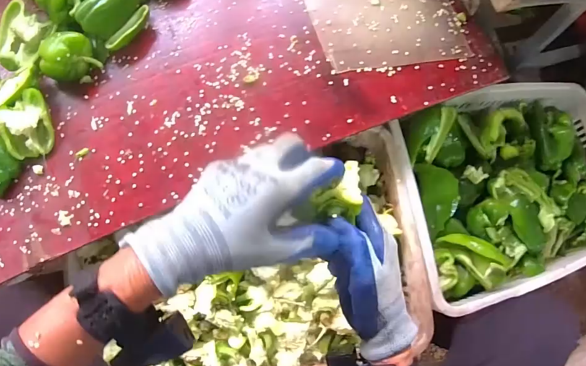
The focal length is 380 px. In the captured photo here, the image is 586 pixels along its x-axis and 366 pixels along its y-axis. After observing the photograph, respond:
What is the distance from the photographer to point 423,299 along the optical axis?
50.2 centimetres

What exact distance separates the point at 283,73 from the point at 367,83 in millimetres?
114

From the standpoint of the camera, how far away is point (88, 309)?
0.713ft

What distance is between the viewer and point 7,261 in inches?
15.57

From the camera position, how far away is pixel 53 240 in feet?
1.348

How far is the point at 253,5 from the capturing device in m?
0.516

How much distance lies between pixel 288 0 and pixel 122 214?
37.9cm

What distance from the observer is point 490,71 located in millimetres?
536

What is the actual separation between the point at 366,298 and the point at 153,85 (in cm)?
37.7

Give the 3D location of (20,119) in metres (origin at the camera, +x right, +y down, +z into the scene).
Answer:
(-0.356, -0.089, 0.401)

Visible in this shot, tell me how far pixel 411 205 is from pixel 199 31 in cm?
39.1

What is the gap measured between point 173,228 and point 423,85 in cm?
41.2

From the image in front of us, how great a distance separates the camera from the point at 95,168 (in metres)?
0.438

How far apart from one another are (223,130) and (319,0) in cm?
25.2

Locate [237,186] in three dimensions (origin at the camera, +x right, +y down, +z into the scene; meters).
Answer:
(-0.038, 0.003, 0.260)

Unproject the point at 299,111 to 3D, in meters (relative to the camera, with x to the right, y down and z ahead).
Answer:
(0.008, -0.091, 0.478)

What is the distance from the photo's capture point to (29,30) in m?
0.441

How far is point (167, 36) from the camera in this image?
1.618 feet
